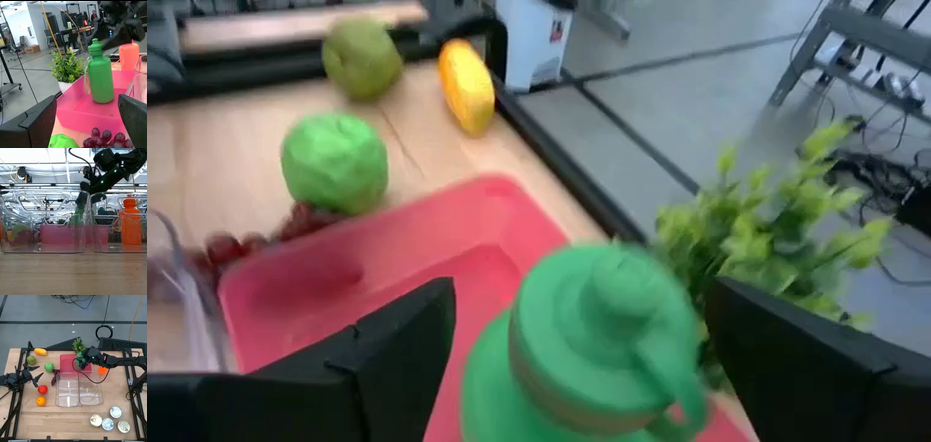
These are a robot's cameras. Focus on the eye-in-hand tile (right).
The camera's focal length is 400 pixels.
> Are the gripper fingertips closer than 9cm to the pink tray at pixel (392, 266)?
No.
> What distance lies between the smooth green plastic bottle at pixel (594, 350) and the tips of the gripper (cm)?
2.3
